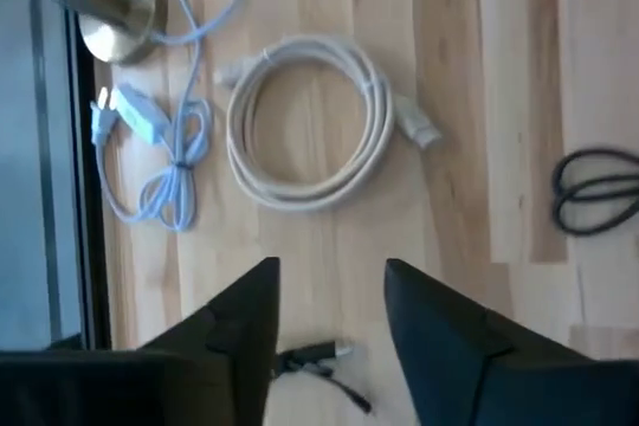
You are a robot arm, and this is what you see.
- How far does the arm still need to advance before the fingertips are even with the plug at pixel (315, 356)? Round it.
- Something like 6in.
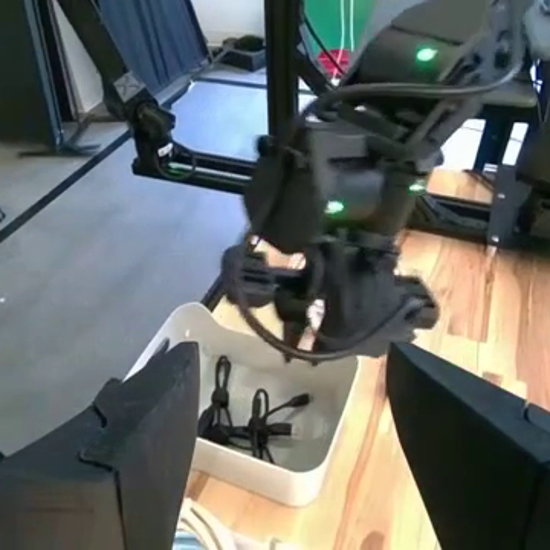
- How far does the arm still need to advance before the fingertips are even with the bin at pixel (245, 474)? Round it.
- Something like 10in.
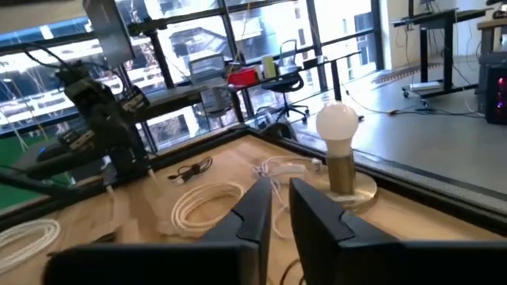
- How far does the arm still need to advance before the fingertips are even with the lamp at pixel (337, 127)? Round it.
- Something like 9in.
